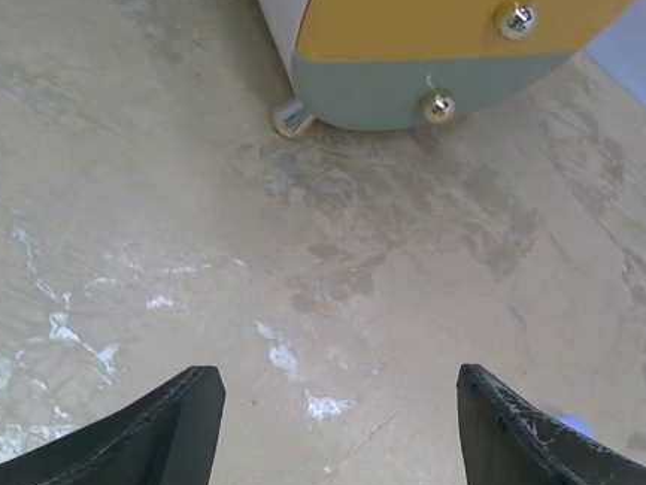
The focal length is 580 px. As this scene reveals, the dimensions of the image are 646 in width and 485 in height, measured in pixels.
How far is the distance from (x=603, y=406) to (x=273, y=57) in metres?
0.342

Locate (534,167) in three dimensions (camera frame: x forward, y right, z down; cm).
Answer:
(47.2, 17.5, -6.2)

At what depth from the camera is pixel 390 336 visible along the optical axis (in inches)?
14.15

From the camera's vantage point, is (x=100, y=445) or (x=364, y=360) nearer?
(x=100, y=445)

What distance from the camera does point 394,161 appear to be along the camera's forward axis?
41.9cm

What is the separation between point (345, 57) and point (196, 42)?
141 mm

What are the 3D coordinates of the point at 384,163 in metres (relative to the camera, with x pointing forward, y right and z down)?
(0.415, 0.044, -0.056)

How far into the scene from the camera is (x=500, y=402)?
11.0 centimetres

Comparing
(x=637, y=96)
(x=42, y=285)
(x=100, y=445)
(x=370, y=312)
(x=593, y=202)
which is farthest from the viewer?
(x=637, y=96)

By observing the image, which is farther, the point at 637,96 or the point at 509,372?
the point at 637,96

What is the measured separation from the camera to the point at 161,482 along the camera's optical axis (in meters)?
0.102

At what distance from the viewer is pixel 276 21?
0.304 metres

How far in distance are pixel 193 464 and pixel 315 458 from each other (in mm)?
203

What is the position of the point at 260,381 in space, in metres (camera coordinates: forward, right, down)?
(0.319, -0.034, 0.076)

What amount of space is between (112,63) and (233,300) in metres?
0.166

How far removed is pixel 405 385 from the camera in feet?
1.144

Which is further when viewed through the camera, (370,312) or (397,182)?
(397,182)

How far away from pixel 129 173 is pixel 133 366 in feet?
0.368

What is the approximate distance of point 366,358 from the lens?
0.347 m

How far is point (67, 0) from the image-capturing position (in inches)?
14.86

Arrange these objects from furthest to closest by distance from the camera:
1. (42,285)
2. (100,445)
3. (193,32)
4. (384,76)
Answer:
(193,32) > (384,76) > (42,285) > (100,445)

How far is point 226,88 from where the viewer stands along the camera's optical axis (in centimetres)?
39.2

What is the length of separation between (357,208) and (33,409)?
0.221 meters
